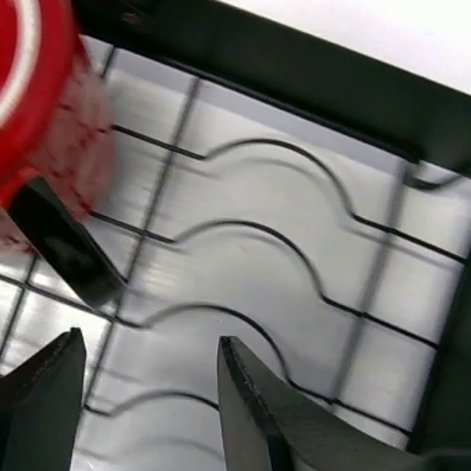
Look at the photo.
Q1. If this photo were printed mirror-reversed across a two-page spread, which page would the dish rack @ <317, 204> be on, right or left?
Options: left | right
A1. left

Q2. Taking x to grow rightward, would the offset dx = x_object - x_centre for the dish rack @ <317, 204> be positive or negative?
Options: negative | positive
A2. positive

